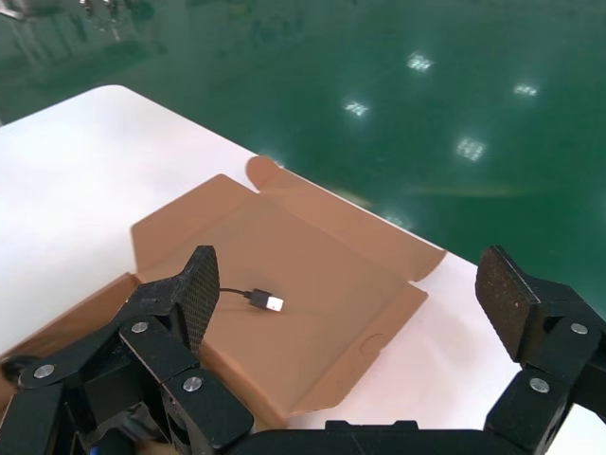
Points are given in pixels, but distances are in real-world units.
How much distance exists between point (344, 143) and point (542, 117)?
2.979 feet

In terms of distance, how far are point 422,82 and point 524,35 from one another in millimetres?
706

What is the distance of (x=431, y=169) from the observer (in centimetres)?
175.5

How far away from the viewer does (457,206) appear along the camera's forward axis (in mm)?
1592

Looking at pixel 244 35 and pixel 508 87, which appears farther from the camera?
pixel 244 35

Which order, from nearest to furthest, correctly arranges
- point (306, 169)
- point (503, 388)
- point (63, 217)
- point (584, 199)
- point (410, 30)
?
point (503, 388) < point (63, 217) < point (584, 199) < point (306, 169) < point (410, 30)

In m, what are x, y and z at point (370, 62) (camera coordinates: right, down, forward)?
(0.397, -0.968, 2.412)

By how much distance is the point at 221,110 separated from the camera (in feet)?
7.492

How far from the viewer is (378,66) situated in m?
2.359

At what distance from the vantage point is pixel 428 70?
226.3 centimetres

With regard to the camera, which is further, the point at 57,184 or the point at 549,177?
the point at 549,177

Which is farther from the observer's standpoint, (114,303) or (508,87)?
(508,87)

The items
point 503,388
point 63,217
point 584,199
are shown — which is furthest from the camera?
point 584,199

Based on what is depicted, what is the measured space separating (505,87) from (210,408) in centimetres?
233.4

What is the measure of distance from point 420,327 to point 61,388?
37.3 centimetres

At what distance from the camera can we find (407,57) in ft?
7.831

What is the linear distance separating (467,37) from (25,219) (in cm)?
253.9

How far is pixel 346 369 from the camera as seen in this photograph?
0.327 metres

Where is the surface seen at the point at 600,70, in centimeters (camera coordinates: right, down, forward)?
(145.8, -76.8, 196.7)

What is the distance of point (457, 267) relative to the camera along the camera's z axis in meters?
0.447

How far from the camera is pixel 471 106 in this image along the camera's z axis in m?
1.991

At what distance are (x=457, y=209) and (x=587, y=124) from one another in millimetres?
759

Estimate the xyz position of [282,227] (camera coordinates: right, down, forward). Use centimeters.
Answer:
(-2.3, 0.1, 47.1)
